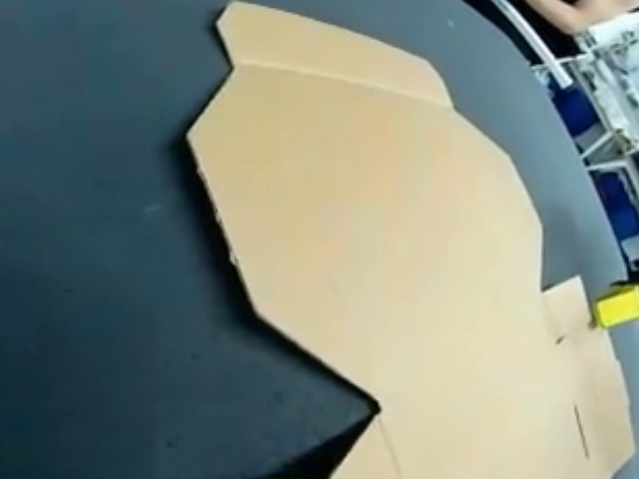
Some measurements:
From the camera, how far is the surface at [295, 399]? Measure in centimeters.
Depth: 11.7 centimeters.
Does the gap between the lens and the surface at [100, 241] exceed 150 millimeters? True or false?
false
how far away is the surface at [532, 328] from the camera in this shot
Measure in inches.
That's 9.3 inches.
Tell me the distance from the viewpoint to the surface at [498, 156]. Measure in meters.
Somewhere near 0.311 meters.
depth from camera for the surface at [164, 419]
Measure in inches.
3.6 inches from the camera.
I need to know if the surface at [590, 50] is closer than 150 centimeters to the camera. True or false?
false
